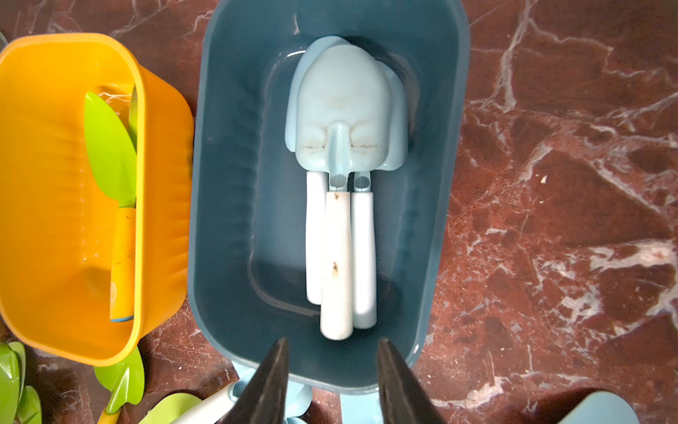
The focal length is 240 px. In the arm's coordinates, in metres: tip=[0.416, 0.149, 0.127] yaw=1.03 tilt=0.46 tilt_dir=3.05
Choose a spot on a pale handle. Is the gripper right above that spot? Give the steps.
Pale handle: pixel (337, 284)
Where the gripper would land: (359, 274)
Error right in the image ≈ -0.014 m
Error up in the image ≈ -0.002 m
Image right, in the arm's axes = (cos(yaw), sin(yaw)) = (cos(1.03), sin(1.03)) = (0.515, 0.857)
Image up, in the arm's axes = (-sin(yaw), cos(yaw)) = (-0.857, 0.515)
Move = error right × image right + error up × image up = -0.014 × (0.515, 0.857) + (-0.002) × (-0.857, 0.515) = (-0.005, -0.013) m
New position = tip + move = (0.416, 0.149) + (-0.005, -0.013) = (0.411, 0.136) m
Distance to move = √((-0.005)² + (-0.013)²) = 0.014 m
Lined up (within 0.02 m)? 0.014 < 0.02, so yes
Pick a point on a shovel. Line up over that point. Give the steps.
Shovel: pixel (121, 377)
Where the gripper would land: (359, 274)
Error right in the image ≈ -0.269 m
Error up in the image ≈ -0.133 m
Image right, in the arm's axes = (cos(yaw), sin(yaw)) = (cos(1.03), sin(1.03)) = (0.515, 0.857)
Image up, in the arm's axes = (-sin(yaw), cos(yaw)) = (-0.857, 0.515)
Move = error right × image right + error up × image up = -0.269 × (0.515, 0.857) + (-0.133) × (-0.857, 0.515) = (-0.025, -0.299) m
New position = tip + move = (0.416, 0.149) + (-0.025, -0.299) = (0.391, -0.150) m
Distance to move = √((-0.025)² + (-0.299)²) = 0.300 m
Lined up already (within 0.02 m)? 0.300 ≥ 0.02, so no
